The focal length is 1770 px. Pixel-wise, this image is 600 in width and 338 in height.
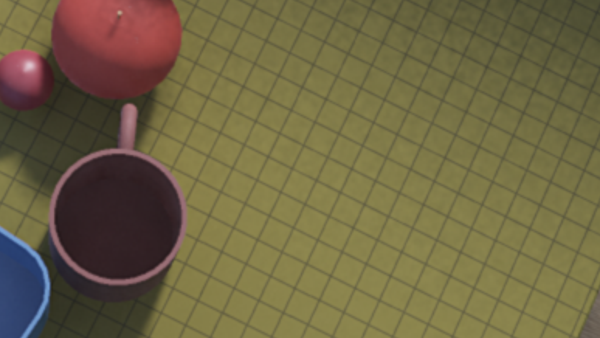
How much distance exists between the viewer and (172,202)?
1.110 meters

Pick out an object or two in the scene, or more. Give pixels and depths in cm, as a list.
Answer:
- mug [117,220]: 114.6 cm
- ball [24,79]: 112.0 cm

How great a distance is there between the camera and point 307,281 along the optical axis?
1160mm

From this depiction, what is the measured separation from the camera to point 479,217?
46.63 inches

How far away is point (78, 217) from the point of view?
1.143 meters

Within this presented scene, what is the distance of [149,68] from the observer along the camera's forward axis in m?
1.110

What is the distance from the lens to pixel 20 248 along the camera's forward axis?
41.91 inches
